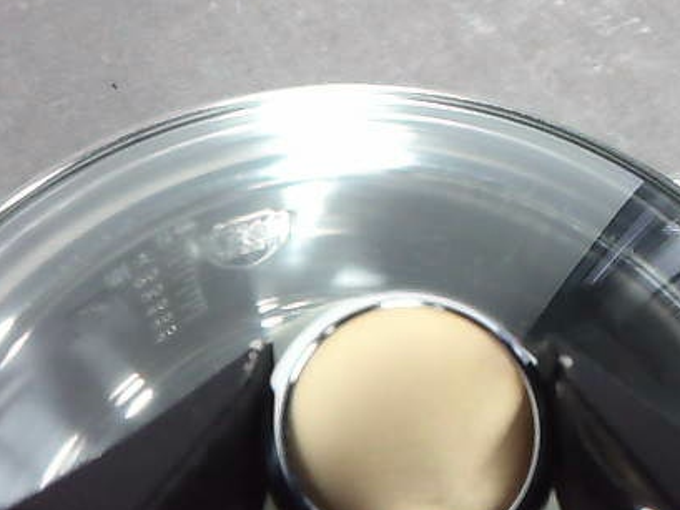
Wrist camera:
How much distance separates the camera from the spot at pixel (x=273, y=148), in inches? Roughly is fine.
8 in, roughly.
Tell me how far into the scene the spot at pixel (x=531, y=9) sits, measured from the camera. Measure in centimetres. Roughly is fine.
Its depth is about 44 cm.
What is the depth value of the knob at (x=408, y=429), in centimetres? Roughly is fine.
The camera is 11 cm from the knob at (x=408, y=429).
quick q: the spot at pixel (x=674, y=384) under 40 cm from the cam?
Yep.
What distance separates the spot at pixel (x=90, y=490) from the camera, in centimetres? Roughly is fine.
Somewhere near 9 cm.
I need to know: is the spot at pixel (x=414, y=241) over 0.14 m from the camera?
Yep.
